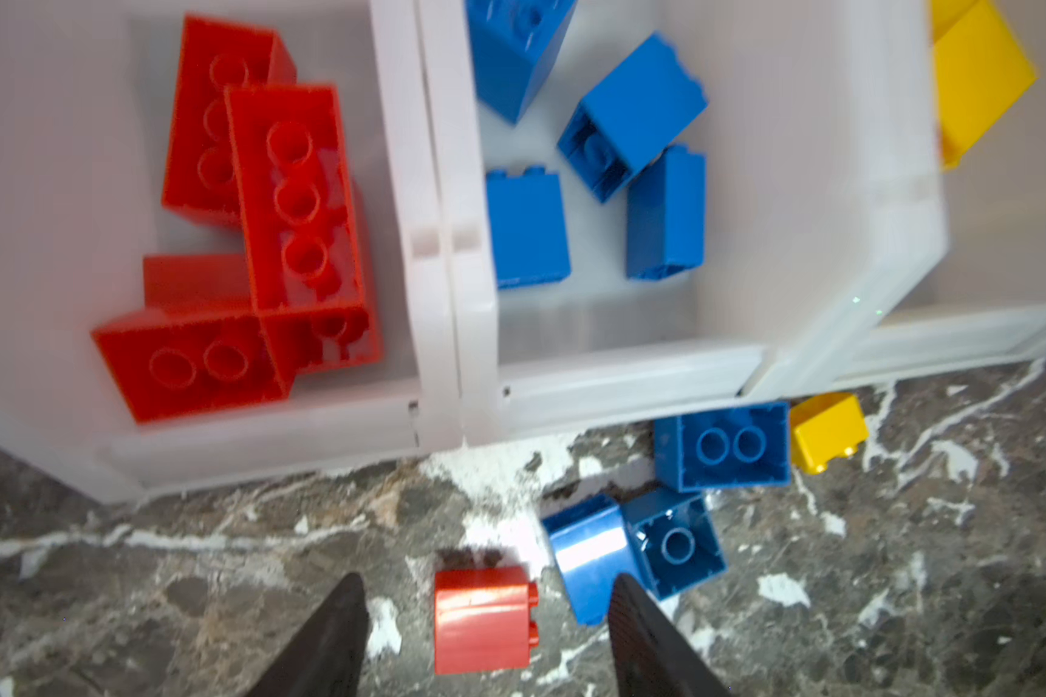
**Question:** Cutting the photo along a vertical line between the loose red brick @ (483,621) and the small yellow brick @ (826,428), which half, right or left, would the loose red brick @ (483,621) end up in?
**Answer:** left

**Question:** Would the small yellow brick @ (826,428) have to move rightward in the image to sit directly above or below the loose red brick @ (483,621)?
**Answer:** no

